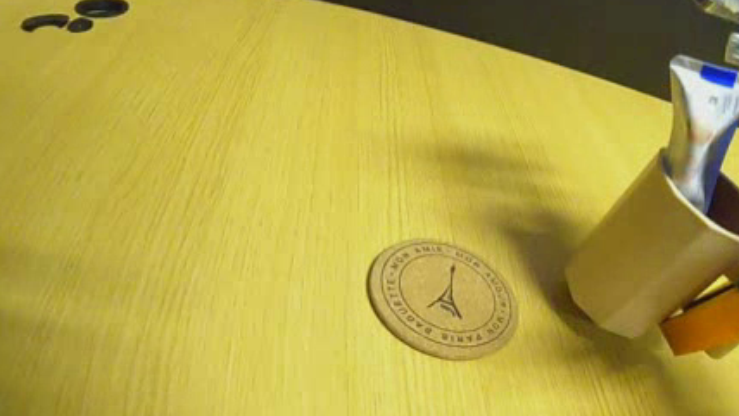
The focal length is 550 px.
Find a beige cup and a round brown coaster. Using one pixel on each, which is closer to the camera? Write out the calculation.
Beige cup: at (662, 247), depth ≈ 27.1 cm
Round brown coaster: at (439, 294), depth ≈ 30.4 cm
Compare the depths: 27.1 < 30.4
Answer: beige cup
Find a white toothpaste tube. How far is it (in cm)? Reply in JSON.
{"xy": [715, 92], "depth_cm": 24.3}
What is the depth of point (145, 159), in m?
0.312
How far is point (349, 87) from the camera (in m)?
0.455
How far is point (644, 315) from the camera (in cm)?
29.4
